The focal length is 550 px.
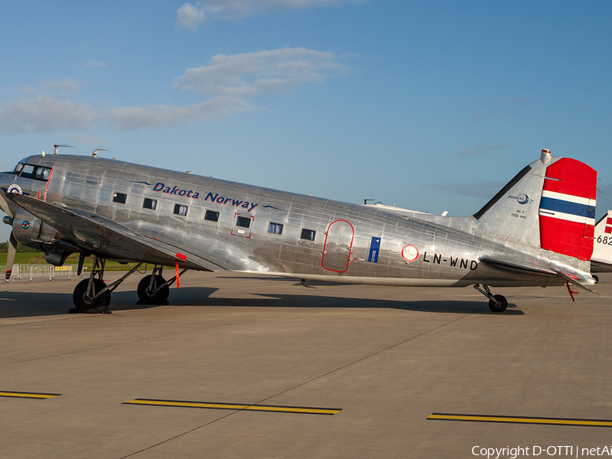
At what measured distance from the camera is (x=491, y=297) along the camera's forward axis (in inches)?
764

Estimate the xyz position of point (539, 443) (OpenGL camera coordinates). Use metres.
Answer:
(2.45, -2.24, -5.73)

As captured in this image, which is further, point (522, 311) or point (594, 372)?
point (522, 311)

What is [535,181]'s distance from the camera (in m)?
18.4

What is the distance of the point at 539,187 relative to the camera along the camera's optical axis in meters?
18.3

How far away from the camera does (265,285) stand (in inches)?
1507

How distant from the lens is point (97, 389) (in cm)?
821

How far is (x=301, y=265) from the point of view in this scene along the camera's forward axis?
61.4 ft

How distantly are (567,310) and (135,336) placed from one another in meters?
15.7

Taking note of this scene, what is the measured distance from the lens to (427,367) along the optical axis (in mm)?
9918

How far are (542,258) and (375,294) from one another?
12589 mm

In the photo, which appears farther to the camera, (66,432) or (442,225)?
(442,225)

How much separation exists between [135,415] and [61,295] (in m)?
23.1

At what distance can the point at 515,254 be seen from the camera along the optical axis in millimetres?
17992

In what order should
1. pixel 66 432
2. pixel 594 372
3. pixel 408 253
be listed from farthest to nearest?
pixel 408 253 > pixel 594 372 > pixel 66 432

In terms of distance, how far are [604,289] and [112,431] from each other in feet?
116

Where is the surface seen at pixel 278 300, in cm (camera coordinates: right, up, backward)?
(-132, -334, -2592)

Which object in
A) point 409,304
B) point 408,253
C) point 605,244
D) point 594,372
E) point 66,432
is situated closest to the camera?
point 66,432

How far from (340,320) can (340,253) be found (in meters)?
2.33

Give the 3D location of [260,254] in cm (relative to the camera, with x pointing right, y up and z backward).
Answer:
(-157, -86, -1901)

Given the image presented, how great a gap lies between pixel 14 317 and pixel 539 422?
17296 mm

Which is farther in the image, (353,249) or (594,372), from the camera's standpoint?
(353,249)

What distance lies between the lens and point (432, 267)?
18.2 meters
